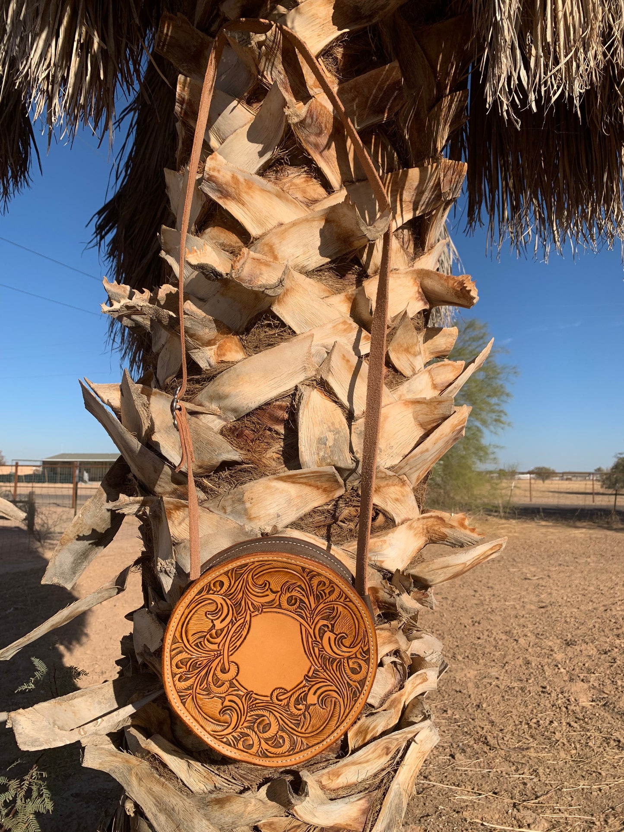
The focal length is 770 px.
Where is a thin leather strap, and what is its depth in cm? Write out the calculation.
Location: (378, 314)
Edge pixels: (270, 22), (361, 592)
Span in pixels = √((361 − 270)² + (592 − 22)²) = 577 px
Real span ≈ 58.3 cm
Depth = focal length × real span ÷ span in pixels = 770 × 58.3 ÷ 577 = 77.8 cm
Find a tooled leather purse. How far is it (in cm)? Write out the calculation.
Location: (277, 589)
Edge pixels: (267, 763), (297, 40)
Span in pixels = √((297 − 267)² + (763 − 40)²) = 724 px
Real span ≈ 67.2 cm
Depth = focal length × real span ÷ span in pixels = 770 × 67.2 ÷ 724 = 71.5 cm
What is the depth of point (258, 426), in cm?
81.7
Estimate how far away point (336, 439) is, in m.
0.797
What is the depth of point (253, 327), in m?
0.832
